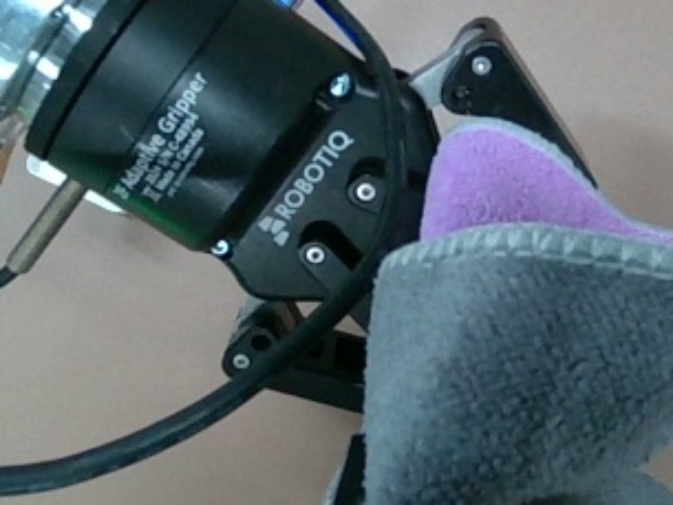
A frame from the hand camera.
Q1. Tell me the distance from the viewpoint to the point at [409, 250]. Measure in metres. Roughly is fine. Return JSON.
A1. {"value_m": 0.14}

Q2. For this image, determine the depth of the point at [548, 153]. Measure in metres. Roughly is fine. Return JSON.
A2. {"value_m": 0.16}

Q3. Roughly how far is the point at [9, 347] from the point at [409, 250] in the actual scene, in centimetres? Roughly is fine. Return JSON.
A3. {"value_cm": 54}

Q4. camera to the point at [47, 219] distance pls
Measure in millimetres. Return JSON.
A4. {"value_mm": 266}

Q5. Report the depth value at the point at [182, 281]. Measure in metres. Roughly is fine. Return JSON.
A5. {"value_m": 0.56}

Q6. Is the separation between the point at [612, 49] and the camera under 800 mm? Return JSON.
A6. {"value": true}

